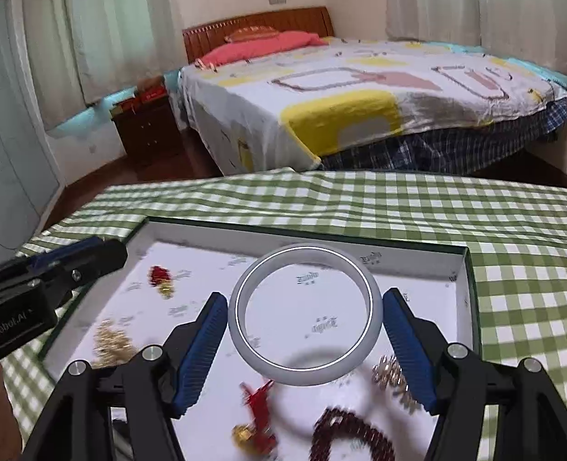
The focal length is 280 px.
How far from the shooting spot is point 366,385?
15.4 centimetres

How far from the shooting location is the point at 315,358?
7.00 inches

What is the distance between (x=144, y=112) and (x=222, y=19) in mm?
1039

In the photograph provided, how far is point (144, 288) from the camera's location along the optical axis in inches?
10.22

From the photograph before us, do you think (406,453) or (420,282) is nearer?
(406,453)

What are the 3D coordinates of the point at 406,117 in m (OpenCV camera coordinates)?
(0.220, -0.205, 0.441)

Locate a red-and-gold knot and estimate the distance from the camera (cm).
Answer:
[257, 419], 14.2 cm

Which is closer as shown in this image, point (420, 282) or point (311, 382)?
point (311, 382)

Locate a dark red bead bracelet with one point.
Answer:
[350,456]

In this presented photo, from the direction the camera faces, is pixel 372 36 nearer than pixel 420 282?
No

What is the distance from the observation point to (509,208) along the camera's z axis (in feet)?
0.892

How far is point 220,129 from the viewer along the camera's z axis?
769 millimetres

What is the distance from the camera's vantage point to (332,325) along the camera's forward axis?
0.195m

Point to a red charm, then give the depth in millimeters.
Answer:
(160, 276), 258 millimeters

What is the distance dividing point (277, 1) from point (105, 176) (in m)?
2.156

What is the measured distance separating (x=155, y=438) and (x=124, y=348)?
0.625ft

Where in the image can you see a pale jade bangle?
(305, 321)

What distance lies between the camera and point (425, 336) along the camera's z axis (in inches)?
3.10

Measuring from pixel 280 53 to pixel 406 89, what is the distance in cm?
146.0

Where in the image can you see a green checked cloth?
[563,269]

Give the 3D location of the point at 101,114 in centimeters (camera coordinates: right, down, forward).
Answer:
(-154.2, -94.9, 184.5)

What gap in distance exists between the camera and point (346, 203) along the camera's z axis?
1.077ft
